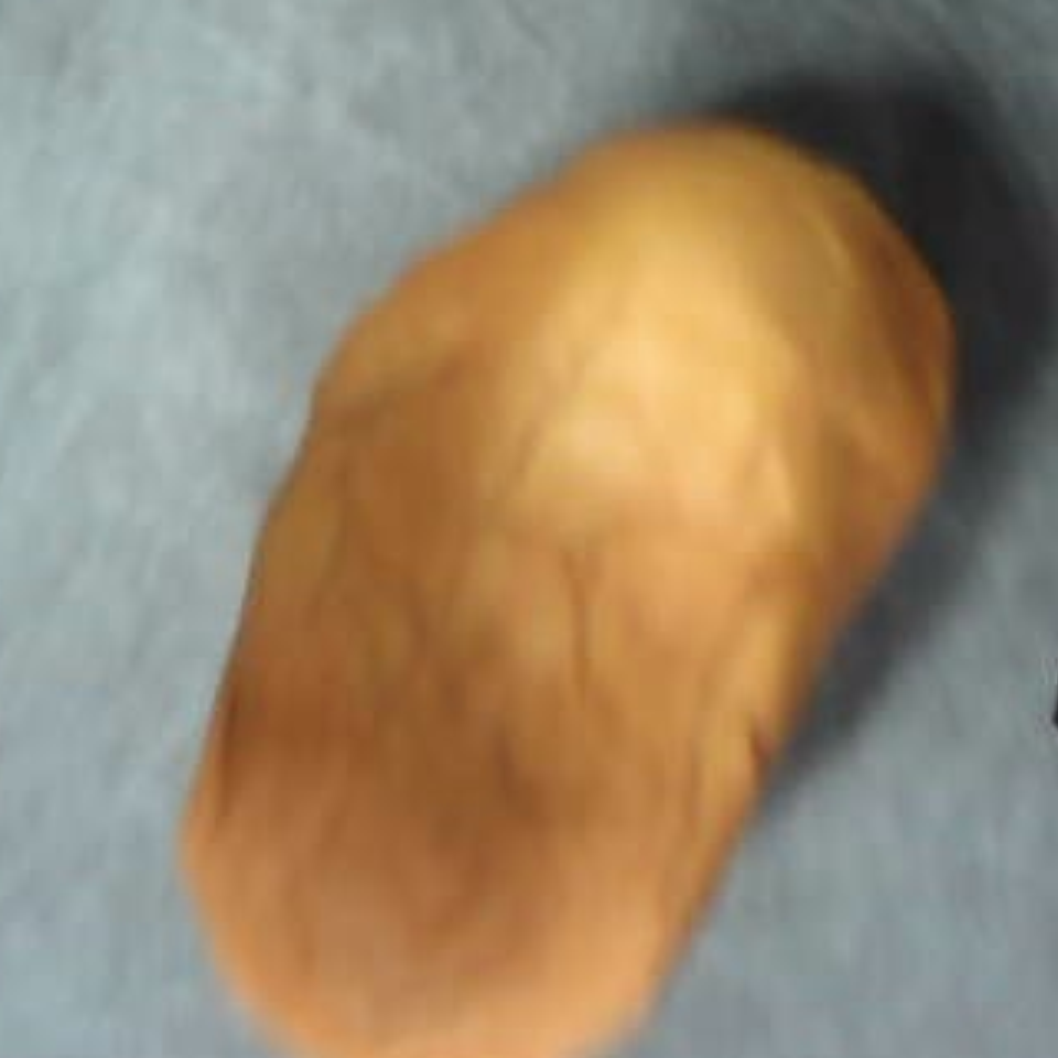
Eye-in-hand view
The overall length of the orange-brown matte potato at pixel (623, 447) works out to 8.6 cm.
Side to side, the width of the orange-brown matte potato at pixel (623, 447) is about 4.6 cm.
